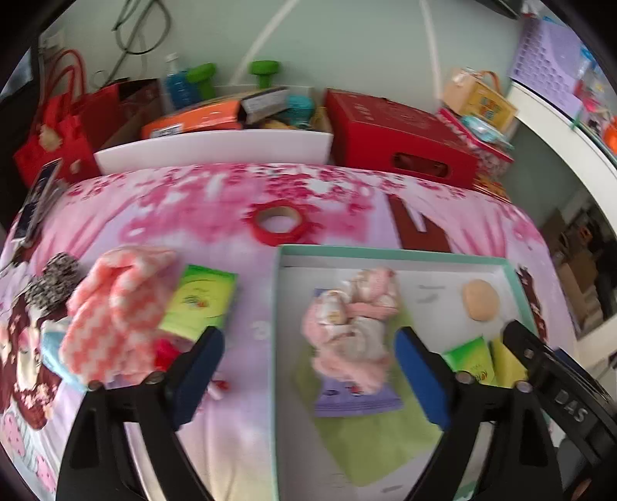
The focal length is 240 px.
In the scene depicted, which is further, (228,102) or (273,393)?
(228,102)

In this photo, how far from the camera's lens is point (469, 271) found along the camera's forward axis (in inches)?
9.33

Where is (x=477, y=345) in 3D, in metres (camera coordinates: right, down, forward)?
(0.152, 0.071, 0.163)

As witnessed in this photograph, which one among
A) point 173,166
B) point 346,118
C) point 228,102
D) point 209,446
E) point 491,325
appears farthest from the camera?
point 346,118

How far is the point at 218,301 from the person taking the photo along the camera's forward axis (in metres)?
0.17

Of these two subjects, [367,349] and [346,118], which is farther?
[346,118]

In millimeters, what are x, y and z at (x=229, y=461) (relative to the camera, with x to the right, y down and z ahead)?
(-56, 139, 119)

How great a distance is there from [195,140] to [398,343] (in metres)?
0.35

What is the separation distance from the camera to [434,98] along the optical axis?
48.9cm

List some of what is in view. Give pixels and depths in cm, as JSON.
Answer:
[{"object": "pink crumpled cloth", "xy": [354, 327], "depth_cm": 14.5}, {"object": "red tape roll", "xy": [275, 223], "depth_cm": 24.5}, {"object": "checked orange cloth", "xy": [115, 304], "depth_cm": 12.8}, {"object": "purple pack", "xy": [354, 397], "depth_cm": 14.0}]

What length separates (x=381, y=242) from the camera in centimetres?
25.2

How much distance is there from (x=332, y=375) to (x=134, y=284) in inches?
5.77

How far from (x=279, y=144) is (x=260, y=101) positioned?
0.08 meters

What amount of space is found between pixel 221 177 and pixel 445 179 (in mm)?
441

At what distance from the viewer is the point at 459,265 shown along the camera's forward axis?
0.23 m

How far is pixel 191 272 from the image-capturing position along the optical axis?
17.9 centimetres

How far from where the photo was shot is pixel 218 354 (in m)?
0.10

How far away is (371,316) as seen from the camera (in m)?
0.16
